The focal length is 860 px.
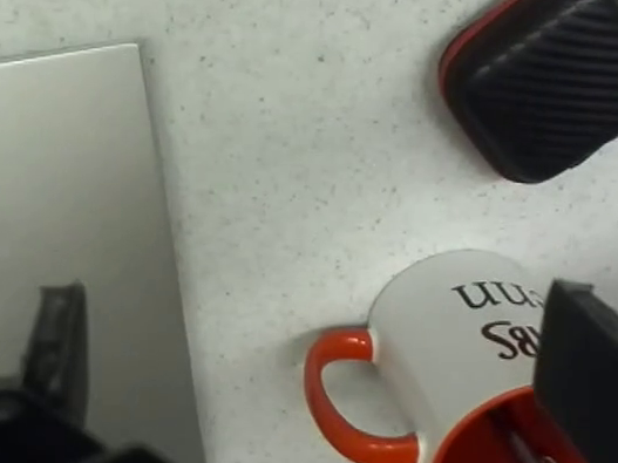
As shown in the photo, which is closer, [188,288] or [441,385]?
[441,385]

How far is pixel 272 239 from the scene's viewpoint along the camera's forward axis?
396 millimetres

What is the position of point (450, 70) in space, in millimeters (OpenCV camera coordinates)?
(54, -64, 357)

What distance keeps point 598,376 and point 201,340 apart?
0.283 metres

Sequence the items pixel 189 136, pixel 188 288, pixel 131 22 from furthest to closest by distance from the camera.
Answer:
1. pixel 188 288
2. pixel 189 136
3. pixel 131 22

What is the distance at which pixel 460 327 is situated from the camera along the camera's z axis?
0.369 m

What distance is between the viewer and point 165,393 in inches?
16.10

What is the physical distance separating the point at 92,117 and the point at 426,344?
0.167 meters

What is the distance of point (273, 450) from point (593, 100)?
23.1 cm

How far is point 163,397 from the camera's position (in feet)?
1.345

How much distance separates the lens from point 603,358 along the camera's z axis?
15.0 centimetres

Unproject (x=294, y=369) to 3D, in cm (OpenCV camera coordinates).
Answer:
(-0.8, 6.9, 43.5)

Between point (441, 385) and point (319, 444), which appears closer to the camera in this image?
point (441, 385)

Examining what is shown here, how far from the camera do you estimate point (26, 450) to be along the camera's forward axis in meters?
0.103

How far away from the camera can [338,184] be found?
0.388 m

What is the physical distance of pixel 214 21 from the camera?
339 mm

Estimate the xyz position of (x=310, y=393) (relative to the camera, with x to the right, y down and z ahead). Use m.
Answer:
(-0.001, 0.070, 0.382)

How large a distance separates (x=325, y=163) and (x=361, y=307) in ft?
0.263

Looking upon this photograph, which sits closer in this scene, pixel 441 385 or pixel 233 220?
pixel 441 385

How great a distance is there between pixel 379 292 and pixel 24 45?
200 millimetres

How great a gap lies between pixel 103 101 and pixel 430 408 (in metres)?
0.177

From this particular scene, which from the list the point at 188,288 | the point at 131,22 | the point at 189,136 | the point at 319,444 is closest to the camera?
the point at 131,22

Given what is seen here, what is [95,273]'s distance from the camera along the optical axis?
0.372 metres
